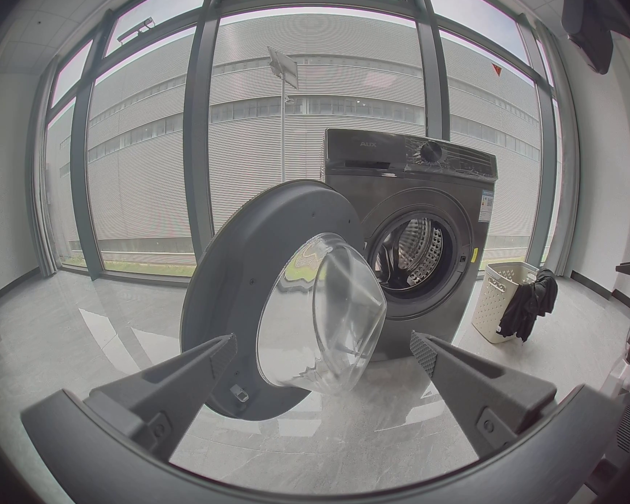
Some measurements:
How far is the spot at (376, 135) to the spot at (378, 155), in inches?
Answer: 2 in.
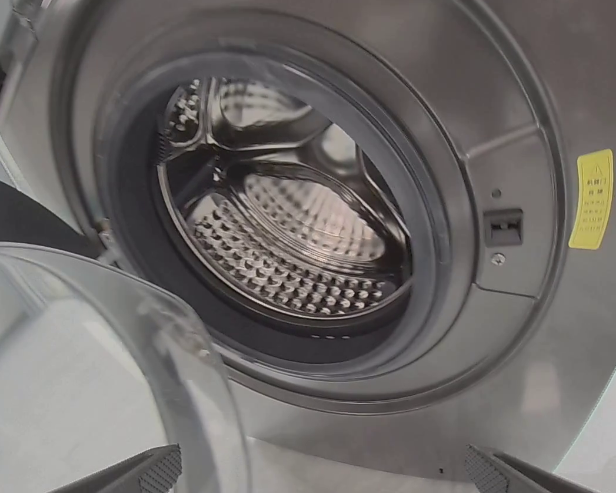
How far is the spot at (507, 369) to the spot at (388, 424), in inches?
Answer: 7 in.
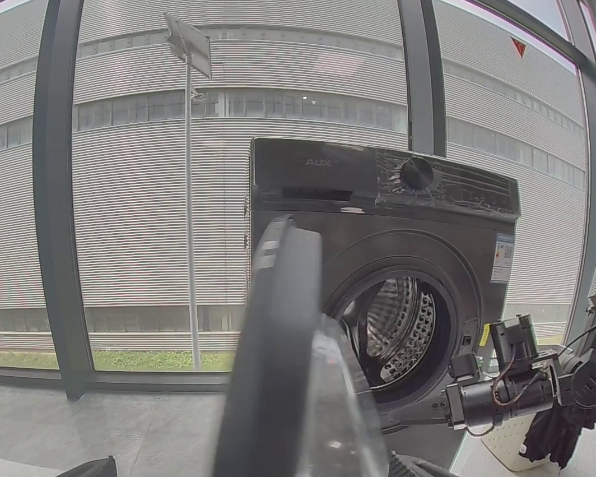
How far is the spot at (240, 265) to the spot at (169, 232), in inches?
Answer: 12 in.
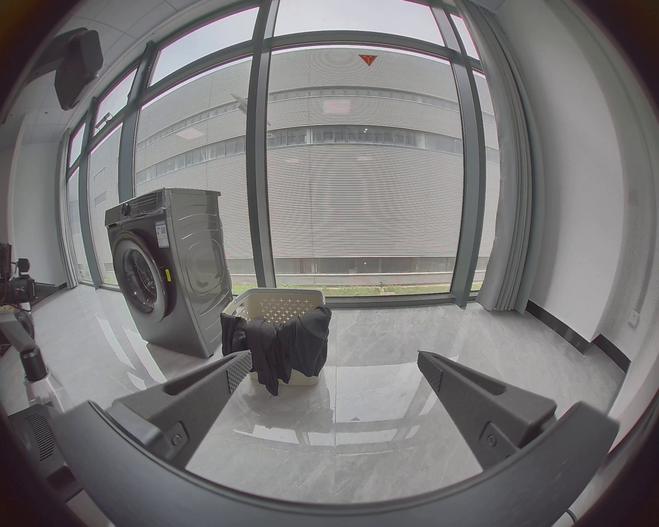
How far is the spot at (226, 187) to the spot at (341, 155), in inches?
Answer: 33 in.
